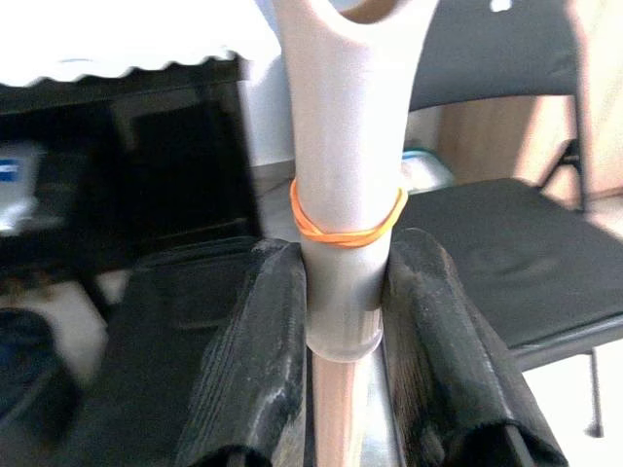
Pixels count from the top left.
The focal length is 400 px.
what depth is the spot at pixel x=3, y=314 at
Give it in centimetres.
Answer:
approximately 74.7 centimetres
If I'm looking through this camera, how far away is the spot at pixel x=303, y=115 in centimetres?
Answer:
approximately 6.8 centimetres
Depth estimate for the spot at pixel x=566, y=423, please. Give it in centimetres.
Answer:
approximately 79.2 centimetres
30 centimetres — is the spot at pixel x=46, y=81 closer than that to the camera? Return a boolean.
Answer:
false
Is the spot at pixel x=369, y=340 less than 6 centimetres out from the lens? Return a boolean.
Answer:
false
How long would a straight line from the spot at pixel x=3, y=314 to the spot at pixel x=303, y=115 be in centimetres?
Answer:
approximately 91.6 centimetres
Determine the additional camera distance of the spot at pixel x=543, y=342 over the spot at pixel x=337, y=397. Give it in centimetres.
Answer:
approximately 36.2 centimetres
